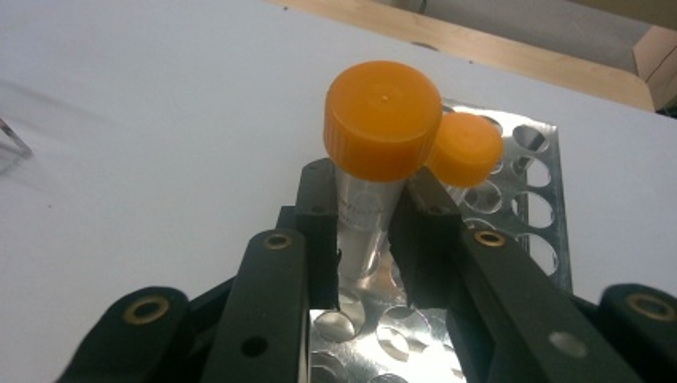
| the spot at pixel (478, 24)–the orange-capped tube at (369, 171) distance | 1954 millimeters |
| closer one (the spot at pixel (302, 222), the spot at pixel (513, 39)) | the spot at pixel (302, 222) |
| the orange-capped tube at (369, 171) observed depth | 69 millimeters |
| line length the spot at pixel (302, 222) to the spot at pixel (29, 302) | 195 millimeters |
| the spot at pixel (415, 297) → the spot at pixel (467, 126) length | 51 millimeters |
